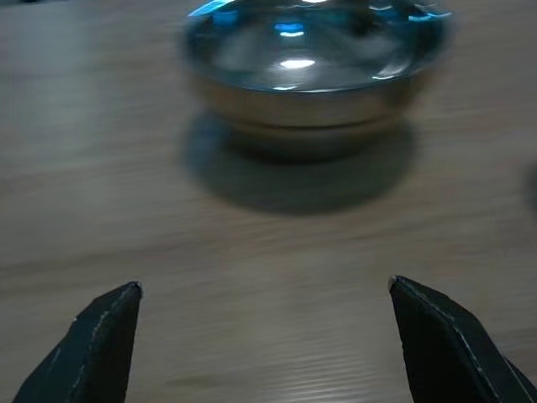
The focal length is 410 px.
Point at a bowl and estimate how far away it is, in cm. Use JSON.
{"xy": [311, 56], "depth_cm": 27.9}
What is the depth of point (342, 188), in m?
0.24
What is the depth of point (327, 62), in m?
0.28
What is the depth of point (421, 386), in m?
0.09
